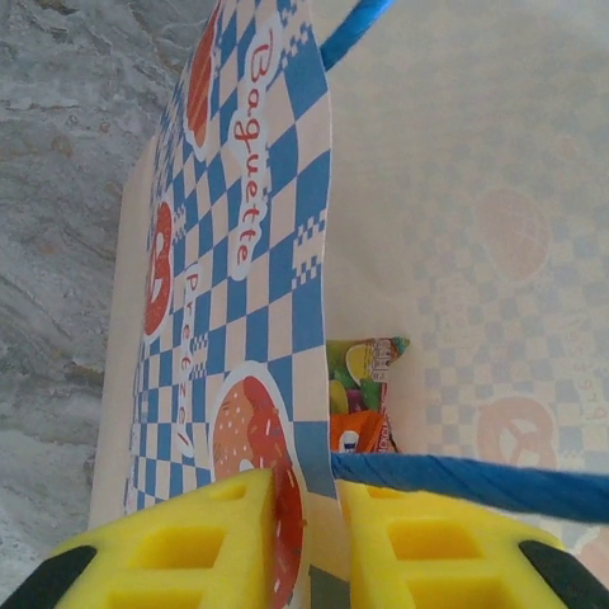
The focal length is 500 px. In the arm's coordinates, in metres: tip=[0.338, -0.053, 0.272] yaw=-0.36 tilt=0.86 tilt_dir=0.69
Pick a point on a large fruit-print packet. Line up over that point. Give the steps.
Large fruit-print packet: pixel (359, 364)
Going straight down, the gripper lands at: (180, 472)
Gap right in the picture ≈ 0.138 m
Gap up in the picture ≈ 0.057 m
Picture right, in the arm's axes = (cos(yaw), sin(yaw)) = (cos(-0.36), sin(-0.36)) = (0.936, -0.352)
Picture up, in the arm's axes = (-sin(yaw), cos(yaw)) = (0.352, 0.936)
Move = gap right · picture right + gap up · picture up = 0.138 · (0.936, -0.352) + 0.057 · (0.352, 0.936) = (0.149, 0.005) m
New position = tip + move = (0.338, -0.053) + (0.149, 0.005) = (0.487, -0.048) m
Length of the move = √(0.149² + 0.005²) = 0.149 m
Already lined up (within 0.02 m)? 0.149 ≥ 0.02, so no
